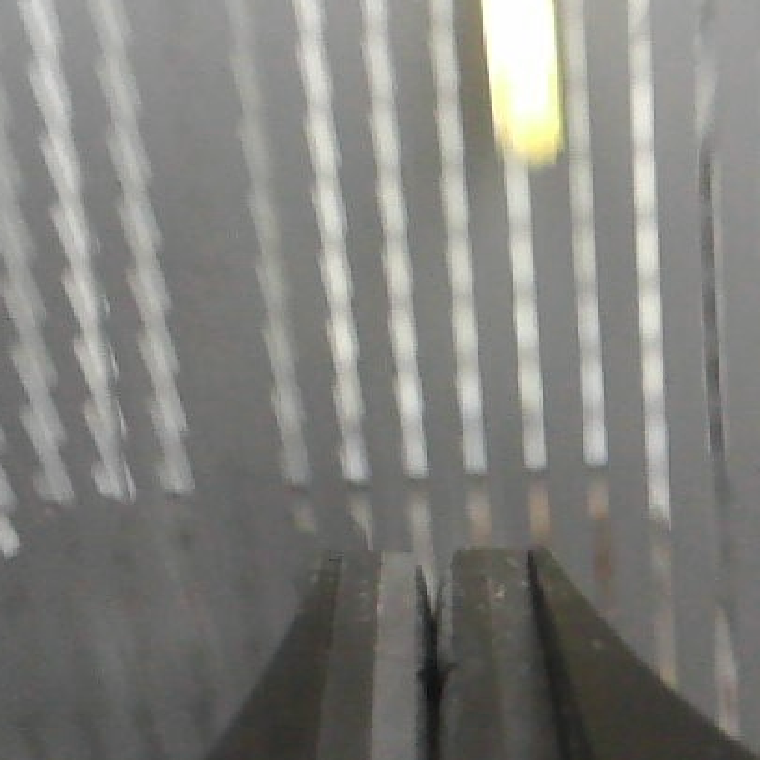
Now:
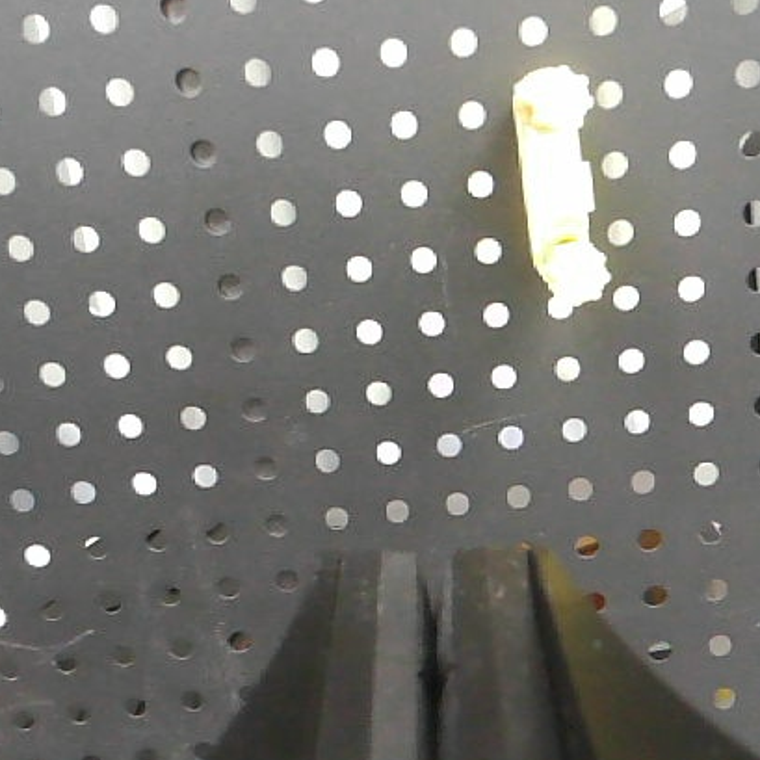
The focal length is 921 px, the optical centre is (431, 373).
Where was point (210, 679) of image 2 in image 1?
[143, 567]
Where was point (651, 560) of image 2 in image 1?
[586, 461]
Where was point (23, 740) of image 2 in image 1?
out of view
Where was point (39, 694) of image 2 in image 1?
out of view
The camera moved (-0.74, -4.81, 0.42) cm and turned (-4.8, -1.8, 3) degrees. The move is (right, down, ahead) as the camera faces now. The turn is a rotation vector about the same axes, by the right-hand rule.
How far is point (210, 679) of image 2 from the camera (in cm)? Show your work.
Match in image 1: (143, 567)
Lens distortion: small
With the camera's turn undone = (143, 567) rotated by (4.8, 1.8, -3) degrees = (187, 500)
Disparity in y = 500 − 679 = -179 px
Pixels from centre = 500 − 373 = 127 px
Depth = (focal length × move down − pixels from centre × move ahead) / disparity = (921 × (-4.81) − 127 × 0.42) / (-179) = (-4430.01 − 53.34) / (-179) = -4483.35 / (-179) = 25.0 cm
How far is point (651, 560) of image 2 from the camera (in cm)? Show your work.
Match in image 1: (586, 461)
Lens distortion: small
With the camera's turn undone = (586, 461) rotated by (4.8, 1.8, -3) degrees = (618, 375)
Disparity in y = 375 − 560 = -185 px
Pixels from centre = 375 − 373 = 2 px
Depth = (focal length × move down − pixels from centre × move ahead) / disparity = (921 × (-4.81) − 2 × 0.42) / (-185) = (-4430.01 − 0.84) / (-185) = -4430.85 / (-185) = 24.0 cm
